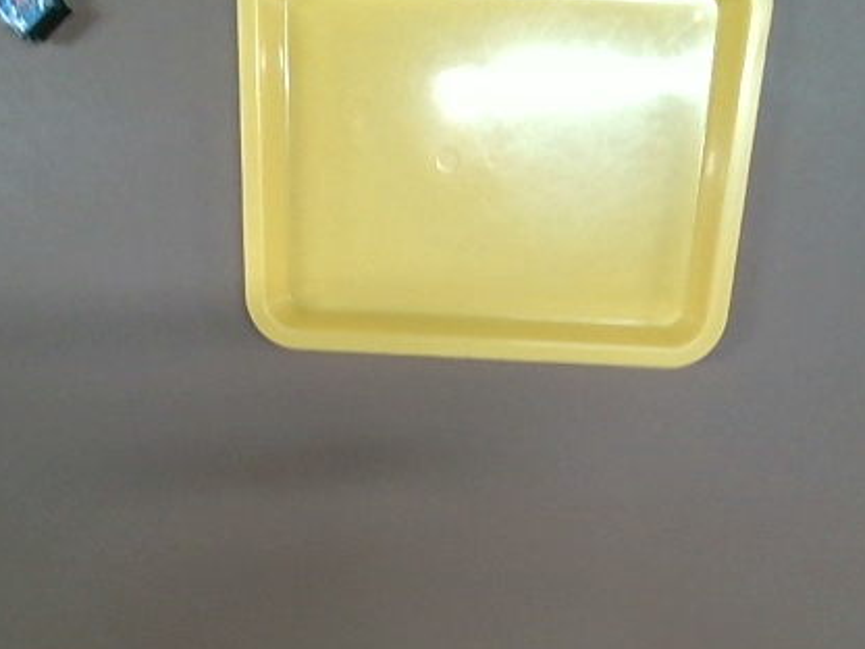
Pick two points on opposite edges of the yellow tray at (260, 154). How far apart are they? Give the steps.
True size ~ 33.3 cm
Edges: (243, 144), (752, 155)
Apparent size = sqrt((752 - 243)**2 + (155 - 144)**2) = 509 px
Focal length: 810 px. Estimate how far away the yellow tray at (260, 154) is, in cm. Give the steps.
Depth = focal length * true size / apparent size = 810 * 33.3 / 509 = 53.0 cm
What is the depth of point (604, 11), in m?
0.52
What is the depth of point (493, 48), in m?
0.53
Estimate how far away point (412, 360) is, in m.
0.59
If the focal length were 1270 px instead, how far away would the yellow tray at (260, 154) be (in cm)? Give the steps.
Depth = focal length * true size / apparent size = 1270 * 33.3 / 509 = 83.1 cm
